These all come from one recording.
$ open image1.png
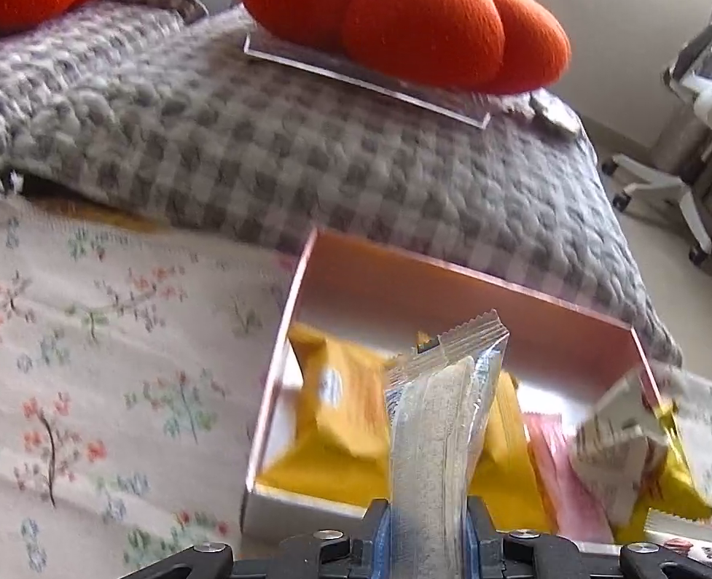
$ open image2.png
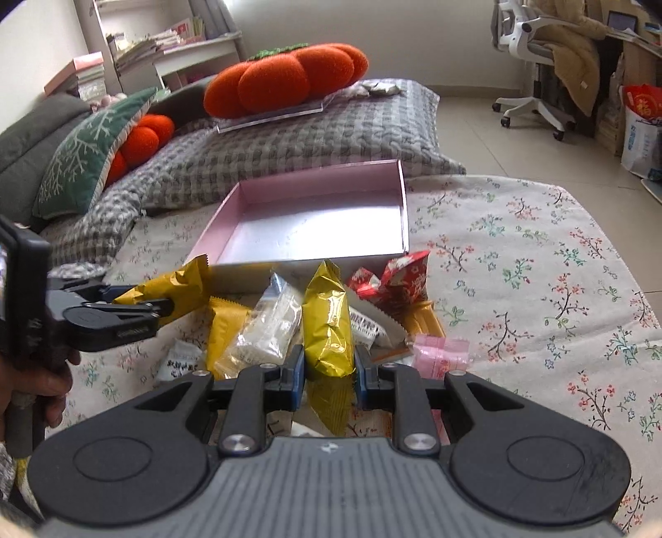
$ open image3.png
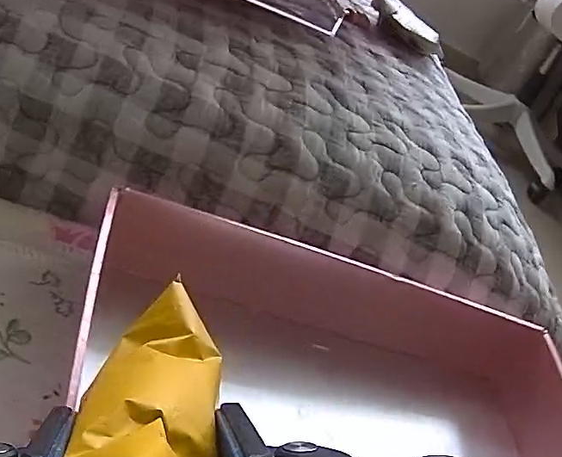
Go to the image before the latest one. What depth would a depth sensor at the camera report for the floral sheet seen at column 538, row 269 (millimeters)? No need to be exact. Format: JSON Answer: {"estimate_mm": 285}
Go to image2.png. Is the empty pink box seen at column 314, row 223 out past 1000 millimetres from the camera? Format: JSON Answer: {"estimate": false}
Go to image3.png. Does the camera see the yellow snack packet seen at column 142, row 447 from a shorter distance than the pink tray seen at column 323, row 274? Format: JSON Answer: {"estimate": true}
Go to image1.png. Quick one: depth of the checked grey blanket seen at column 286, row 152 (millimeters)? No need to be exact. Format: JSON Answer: {"estimate_mm": 400}
